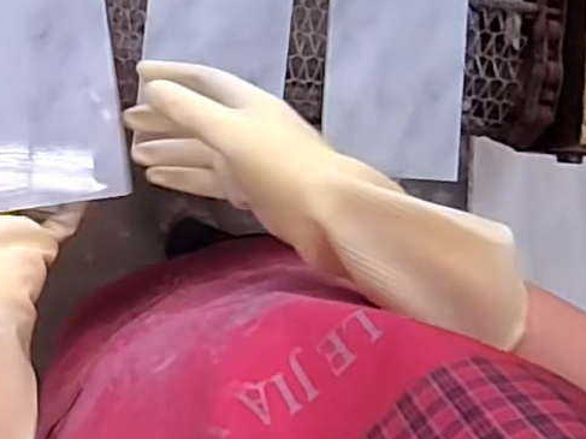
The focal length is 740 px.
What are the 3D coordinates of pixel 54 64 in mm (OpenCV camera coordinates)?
(-163, -106, 480)

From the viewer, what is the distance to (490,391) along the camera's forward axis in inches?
9.94

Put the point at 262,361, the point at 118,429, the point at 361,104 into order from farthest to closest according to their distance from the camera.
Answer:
the point at 361,104
the point at 118,429
the point at 262,361

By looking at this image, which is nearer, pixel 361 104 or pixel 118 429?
pixel 118 429

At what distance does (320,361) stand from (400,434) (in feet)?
0.218

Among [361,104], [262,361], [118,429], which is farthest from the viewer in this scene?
[361,104]

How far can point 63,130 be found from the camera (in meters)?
0.490

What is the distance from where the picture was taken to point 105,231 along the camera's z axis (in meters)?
1.229

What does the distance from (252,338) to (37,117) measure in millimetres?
244

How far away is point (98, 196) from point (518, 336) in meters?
0.281

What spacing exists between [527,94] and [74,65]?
0.360 meters

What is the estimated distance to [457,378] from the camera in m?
0.264

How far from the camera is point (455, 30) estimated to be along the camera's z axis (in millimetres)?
572

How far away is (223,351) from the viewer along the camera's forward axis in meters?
0.342

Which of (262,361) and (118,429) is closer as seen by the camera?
(262,361)

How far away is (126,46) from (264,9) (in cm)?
10.5

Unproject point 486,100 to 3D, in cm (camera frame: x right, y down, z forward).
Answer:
(15.6, -9.8, 61.6)

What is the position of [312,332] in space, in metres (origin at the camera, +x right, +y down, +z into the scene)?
(0.007, 0.050, 0.337)

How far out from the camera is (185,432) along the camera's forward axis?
0.324 meters

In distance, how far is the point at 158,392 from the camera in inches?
14.50

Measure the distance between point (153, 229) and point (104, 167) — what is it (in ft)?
2.623

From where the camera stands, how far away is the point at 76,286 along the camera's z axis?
1174mm
